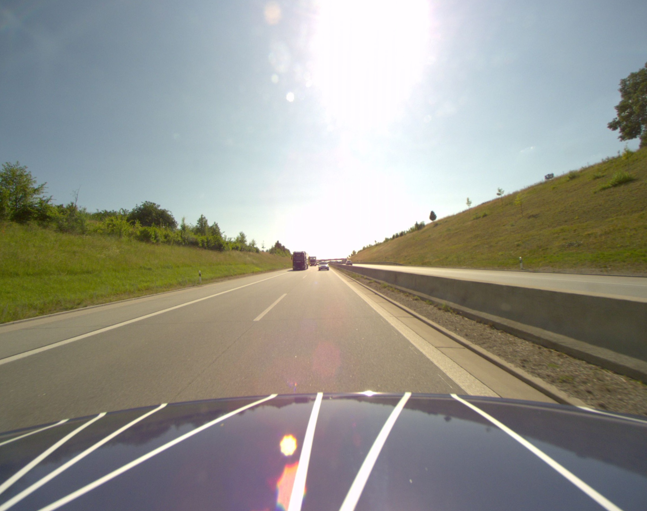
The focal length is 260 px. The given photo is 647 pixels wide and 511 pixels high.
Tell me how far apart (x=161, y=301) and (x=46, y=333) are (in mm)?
5611

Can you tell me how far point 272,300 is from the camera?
11551 millimetres

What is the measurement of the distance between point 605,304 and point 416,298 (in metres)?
4.88

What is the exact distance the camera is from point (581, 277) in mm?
14920

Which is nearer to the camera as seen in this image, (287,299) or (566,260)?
(287,299)

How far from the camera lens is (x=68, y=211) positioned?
2217 cm

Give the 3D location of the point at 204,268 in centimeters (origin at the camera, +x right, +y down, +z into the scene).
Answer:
(-1306, 146, 2809)

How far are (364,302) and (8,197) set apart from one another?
952 inches

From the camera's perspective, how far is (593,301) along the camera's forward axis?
787 cm

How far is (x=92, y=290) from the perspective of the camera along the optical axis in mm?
13069

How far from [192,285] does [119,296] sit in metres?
7.02

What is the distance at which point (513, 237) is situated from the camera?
110 ft

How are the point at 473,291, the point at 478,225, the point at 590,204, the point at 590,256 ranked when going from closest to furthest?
the point at 473,291 < the point at 590,256 < the point at 590,204 < the point at 478,225

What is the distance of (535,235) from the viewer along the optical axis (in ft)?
98.1

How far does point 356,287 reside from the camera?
52.7 feet

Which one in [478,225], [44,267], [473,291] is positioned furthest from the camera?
[478,225]

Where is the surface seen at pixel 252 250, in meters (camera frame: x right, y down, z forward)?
(-19.38, -1.23, 70.02)

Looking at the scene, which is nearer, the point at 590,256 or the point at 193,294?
the point at 193,294

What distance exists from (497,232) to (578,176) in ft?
71.1

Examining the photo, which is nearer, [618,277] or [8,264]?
[8,264]

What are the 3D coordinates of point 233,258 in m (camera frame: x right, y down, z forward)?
(-14.71, 0.56, 41.89)

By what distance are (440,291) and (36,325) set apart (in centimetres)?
1286

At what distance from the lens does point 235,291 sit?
51.4 ft
